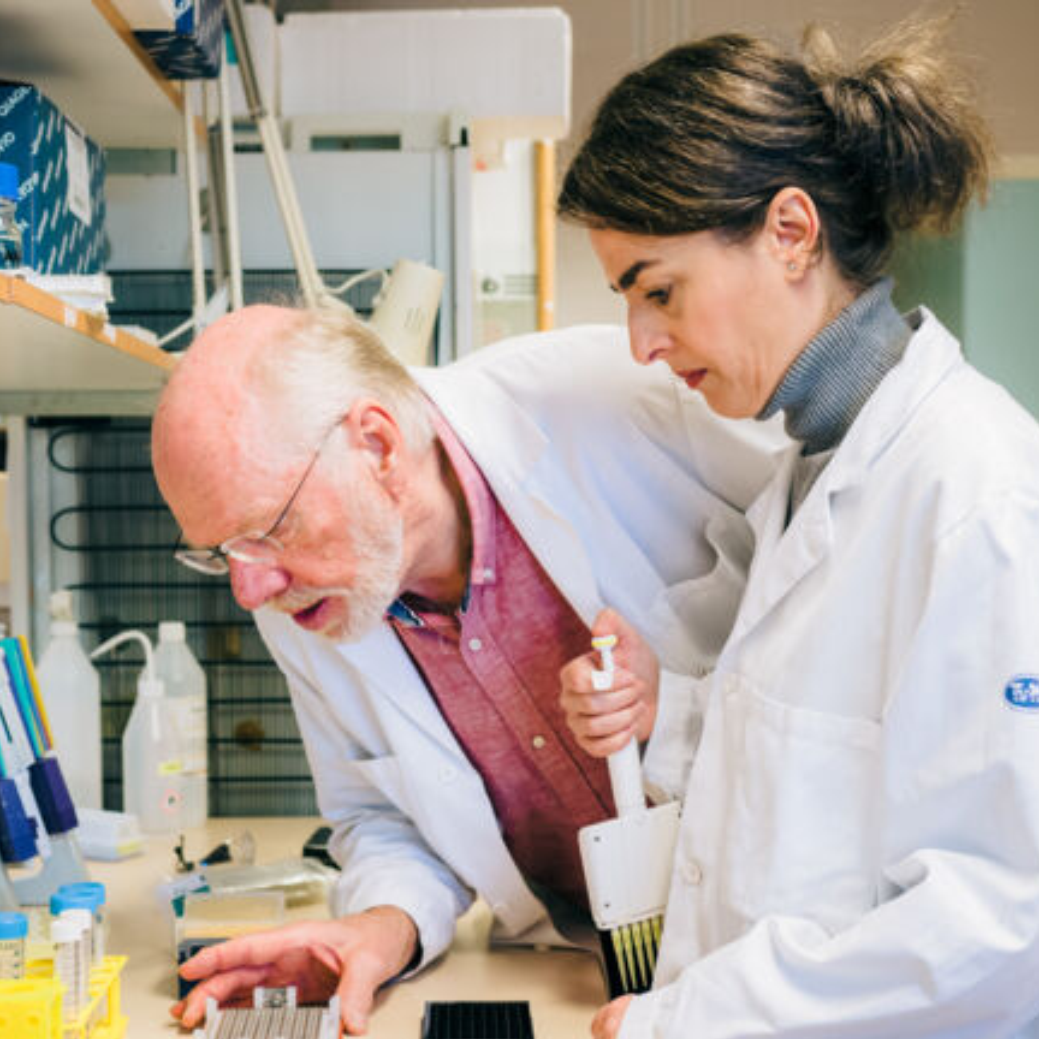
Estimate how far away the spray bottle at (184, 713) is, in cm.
237.1
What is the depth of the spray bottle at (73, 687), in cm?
238.1
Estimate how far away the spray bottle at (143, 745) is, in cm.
233.4
